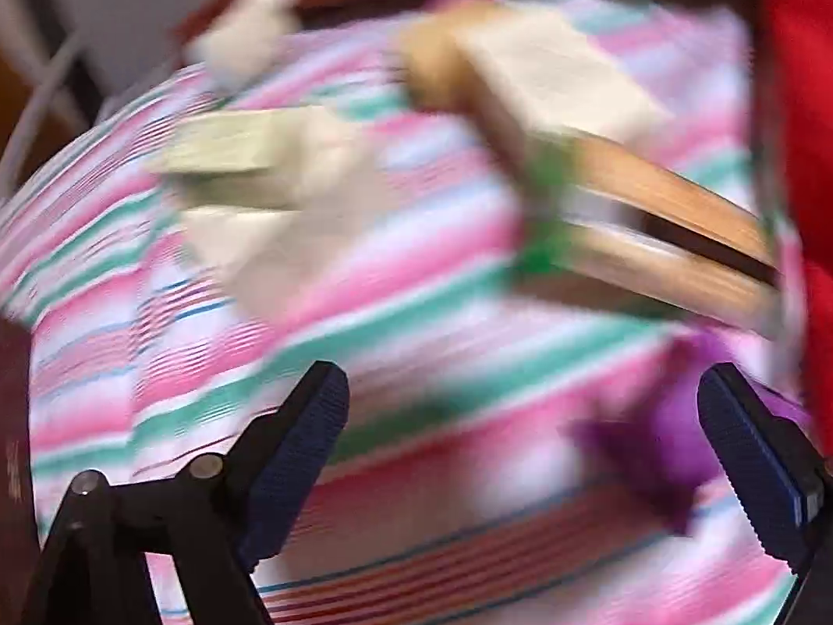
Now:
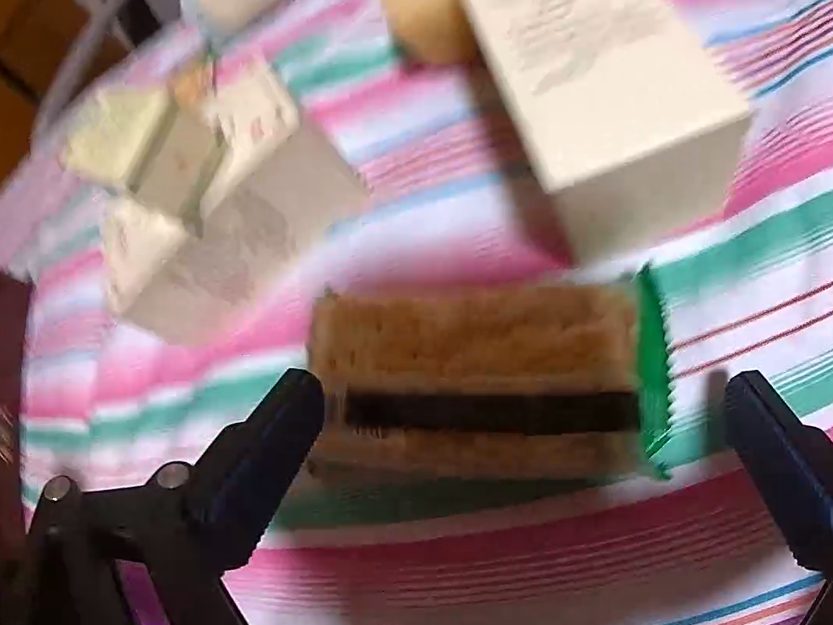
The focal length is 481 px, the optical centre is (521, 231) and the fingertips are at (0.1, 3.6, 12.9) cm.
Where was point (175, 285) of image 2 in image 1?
[269, 259]
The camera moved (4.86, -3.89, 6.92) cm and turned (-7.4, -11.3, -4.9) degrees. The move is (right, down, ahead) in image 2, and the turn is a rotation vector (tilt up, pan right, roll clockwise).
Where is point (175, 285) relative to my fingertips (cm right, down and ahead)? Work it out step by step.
In image 1: (269, 259)
Lens distortion: too large to triangulate
Depth by eye ~ 14.0 cm
Right of the camera ~ -12.6 cm
Down from the camera ~ 2.0 cm
Offset = (right, down, depth) - fingertips = (-12.6, 2.0, 14.0) - (0.1, 3.6, 12.9) = (-12.7, -1.6, 1.1) cm
Would the fingertips close on that exact spot? no
